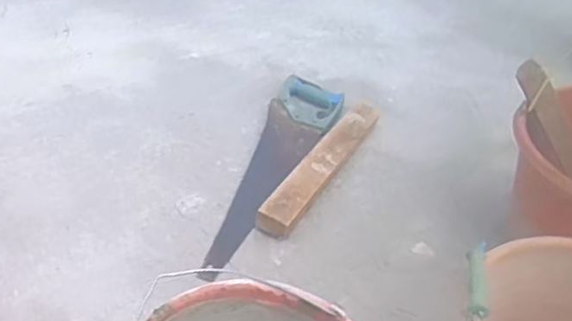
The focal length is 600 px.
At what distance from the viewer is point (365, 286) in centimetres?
87.0

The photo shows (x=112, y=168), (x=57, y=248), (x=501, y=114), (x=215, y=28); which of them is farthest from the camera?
(x=215, y=28)

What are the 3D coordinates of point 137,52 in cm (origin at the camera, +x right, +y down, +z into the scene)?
(-36.2, -26.3, 144.6)

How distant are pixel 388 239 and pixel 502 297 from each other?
0.22 meters

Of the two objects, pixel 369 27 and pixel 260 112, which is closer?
pixel 260 112

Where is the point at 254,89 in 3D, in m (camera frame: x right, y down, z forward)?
(-0.068, -0.154, 1.301)

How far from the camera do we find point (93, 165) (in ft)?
3.45

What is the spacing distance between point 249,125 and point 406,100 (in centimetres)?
36.0

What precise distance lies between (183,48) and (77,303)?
832 mm

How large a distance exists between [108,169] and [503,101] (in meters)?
0.77

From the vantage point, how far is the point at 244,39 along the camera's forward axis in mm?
1588

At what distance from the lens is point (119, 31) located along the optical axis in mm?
1537

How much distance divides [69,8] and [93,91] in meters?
0.43

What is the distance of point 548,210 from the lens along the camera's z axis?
80.0 centimetres

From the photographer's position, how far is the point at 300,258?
0.92 meters

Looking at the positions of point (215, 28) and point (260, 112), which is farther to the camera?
point (215, 28)

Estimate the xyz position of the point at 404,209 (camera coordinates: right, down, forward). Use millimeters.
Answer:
(197, 82, 996)

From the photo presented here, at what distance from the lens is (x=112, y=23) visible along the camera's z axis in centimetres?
156.8

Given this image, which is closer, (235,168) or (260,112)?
(235,168)

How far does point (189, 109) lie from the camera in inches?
48.13

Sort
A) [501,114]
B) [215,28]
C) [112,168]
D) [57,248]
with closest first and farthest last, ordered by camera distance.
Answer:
1. [57,248]
2. [112,168]
3. [501,114]
4. [215,28]

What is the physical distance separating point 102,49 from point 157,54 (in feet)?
0.43

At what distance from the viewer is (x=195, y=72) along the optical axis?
1.38 metres
